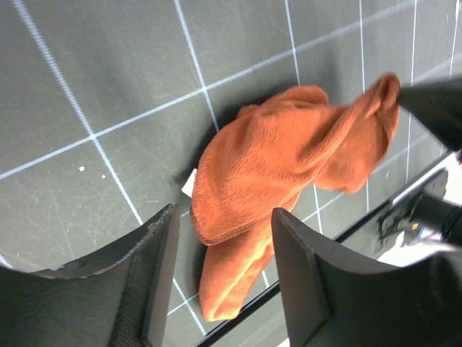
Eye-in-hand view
### can u tell if the towel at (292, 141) is left or right of gripper
A. right B. left
A.

### how far ahead of the gripper tips is the white label along its axis
A. 8.3 cm B. 3.2 cm C. 5.2 cm D. 2.0 cm
A.

### What is the depth value of the towel?
A. 37.9 cm B. 24.9 cm
B.

### Could you tell me how far to the left or right the white label is from the fingers?
A. 3.9 cm right B. 3.9 cm left
B.

